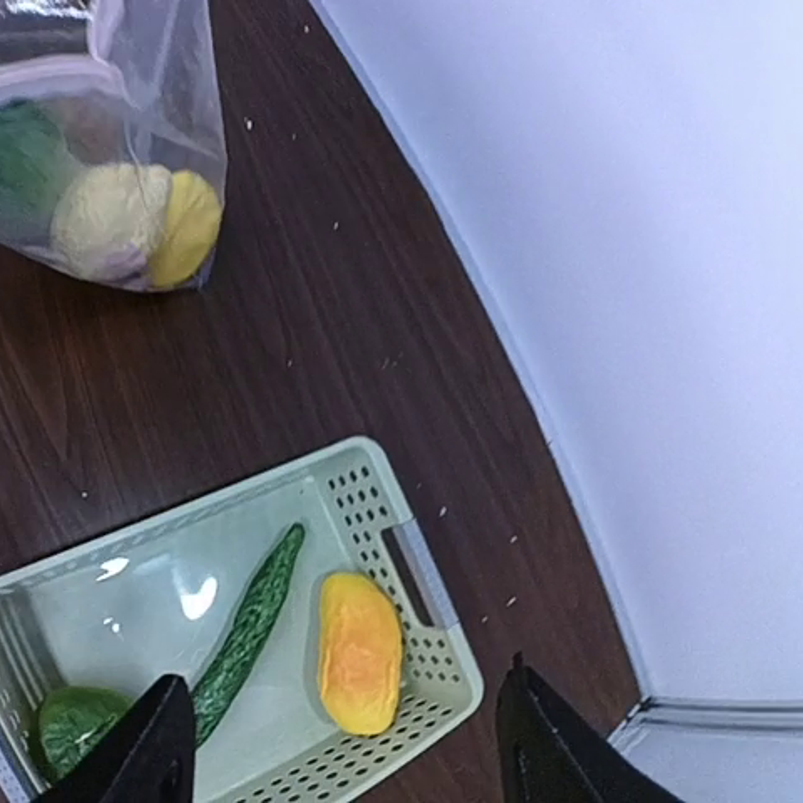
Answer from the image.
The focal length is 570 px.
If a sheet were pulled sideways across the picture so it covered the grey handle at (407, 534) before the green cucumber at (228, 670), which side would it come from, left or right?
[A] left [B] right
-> B
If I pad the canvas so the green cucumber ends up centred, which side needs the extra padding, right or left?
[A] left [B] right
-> A
